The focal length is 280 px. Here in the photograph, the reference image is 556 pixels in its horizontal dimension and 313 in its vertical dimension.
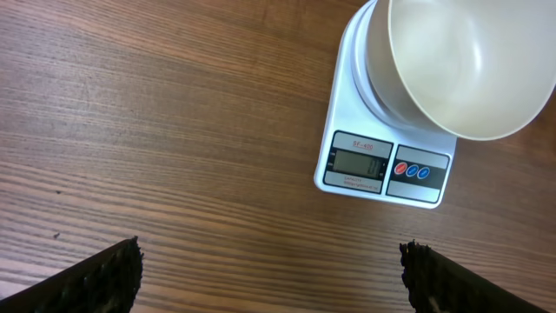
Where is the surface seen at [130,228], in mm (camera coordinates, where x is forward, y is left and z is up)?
(257, 136, -65)

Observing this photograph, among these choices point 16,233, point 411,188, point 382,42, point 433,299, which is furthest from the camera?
point 411,188

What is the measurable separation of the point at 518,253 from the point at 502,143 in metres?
0.146

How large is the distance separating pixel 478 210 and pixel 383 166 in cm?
15.9

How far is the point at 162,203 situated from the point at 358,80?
217 mm

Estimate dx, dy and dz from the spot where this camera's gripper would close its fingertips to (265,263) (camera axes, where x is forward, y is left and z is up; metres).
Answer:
(0.191, 0.013, -0.075)

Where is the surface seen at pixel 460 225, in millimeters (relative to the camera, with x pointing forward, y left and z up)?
(340, -222, -83)

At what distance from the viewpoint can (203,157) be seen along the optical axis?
27.0cm

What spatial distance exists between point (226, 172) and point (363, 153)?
5.44 inches

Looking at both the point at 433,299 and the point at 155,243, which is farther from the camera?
the point at 155,243

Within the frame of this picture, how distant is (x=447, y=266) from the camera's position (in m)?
0.078

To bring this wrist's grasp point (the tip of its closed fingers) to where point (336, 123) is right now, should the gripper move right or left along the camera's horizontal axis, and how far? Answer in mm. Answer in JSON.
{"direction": "right", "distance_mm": 57}

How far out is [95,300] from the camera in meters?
0.074

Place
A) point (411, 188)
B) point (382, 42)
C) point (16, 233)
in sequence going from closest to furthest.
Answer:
point (382, 42) → point (16, 233) → point (411, 188)

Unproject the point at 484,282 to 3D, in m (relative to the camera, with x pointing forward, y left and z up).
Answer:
(0.069, -0.051, -0.031)

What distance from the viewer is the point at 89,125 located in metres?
0.247

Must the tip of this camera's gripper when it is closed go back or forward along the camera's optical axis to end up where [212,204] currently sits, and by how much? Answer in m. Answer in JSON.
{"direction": "forward", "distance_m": 0.177}

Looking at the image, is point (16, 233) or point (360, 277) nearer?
point (16, 233)

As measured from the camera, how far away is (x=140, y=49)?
25.5cm

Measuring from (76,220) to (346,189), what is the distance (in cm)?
25.1

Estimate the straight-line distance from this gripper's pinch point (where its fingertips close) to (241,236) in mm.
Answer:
194

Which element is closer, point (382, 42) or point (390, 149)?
point (382, 42)

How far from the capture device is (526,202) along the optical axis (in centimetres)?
36.4

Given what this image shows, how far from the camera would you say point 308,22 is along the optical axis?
11.43 inches

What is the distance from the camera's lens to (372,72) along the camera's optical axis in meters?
0.235

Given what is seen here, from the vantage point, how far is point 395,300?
1.058 ft

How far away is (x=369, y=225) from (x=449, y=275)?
0.809ft
